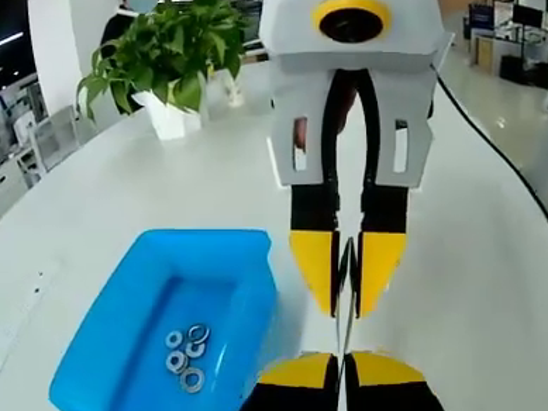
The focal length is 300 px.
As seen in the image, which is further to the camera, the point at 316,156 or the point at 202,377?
the point at 202,377

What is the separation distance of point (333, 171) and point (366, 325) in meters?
0.111

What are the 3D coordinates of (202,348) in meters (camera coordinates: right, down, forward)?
(-0.055, 0.098, 0.189)

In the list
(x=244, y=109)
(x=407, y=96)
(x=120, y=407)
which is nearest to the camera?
(x=407, y=96)

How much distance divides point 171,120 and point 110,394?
56.1 centimetres

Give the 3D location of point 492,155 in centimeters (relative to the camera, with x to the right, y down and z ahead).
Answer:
(29.8, -7.5, 32.9)

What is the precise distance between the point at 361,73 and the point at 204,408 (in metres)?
0.176

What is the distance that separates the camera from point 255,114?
0.647 m

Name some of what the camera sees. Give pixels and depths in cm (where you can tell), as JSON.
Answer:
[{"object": "container", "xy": [123, 403], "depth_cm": 16.0}, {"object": "tweezers", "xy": [345, 304]}]

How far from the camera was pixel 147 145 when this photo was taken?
0.645 m

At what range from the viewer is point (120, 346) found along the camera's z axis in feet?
0.622

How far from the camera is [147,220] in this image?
36.1 cm

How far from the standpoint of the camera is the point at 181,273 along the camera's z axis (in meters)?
0.256

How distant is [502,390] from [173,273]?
10.63 inches

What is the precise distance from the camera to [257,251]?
19.3 cm

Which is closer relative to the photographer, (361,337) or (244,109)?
(361,337)

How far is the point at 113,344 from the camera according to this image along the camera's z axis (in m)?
0.184

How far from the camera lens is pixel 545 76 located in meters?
3.061
